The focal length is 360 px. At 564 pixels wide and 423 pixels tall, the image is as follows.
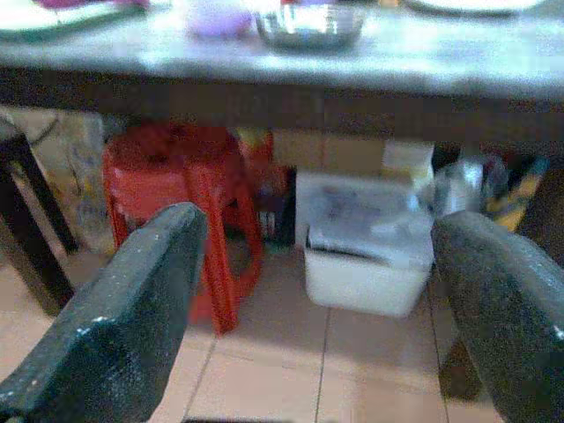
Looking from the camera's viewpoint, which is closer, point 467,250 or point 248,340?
point 467,250

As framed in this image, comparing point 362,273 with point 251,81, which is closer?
point 251,81

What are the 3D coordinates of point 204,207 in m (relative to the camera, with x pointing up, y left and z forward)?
(-0.003, 0.162, 0.764)

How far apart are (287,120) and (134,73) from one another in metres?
0.214

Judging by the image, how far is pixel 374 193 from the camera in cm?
100.0

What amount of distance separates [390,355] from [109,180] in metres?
0.792

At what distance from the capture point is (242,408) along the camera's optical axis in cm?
81.8

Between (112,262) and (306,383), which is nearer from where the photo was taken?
(112,262)

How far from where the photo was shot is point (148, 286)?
66 millimetres

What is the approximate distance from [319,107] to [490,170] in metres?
0.678

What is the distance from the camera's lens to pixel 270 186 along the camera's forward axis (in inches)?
45.18

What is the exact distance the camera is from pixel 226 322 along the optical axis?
36.94 inches

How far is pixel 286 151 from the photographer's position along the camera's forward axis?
1.043 metres

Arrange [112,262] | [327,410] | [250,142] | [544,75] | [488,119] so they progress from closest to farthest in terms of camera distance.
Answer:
[112,262], [544,75], [488,119], [327,410], [250,142]

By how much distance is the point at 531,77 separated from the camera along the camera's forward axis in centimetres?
37.1

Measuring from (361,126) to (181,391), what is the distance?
0.745m

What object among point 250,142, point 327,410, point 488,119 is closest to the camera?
point 488,119

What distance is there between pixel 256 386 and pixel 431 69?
2.547 ft

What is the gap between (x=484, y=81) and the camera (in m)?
0.388

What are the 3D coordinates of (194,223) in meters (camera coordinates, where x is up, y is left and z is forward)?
(-0.004, 0.022, 0.092)

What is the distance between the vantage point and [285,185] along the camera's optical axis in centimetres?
114.6

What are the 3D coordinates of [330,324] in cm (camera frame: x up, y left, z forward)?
(-32.5, -13.8, 98.5)

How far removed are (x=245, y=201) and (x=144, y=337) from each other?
36.25 inches
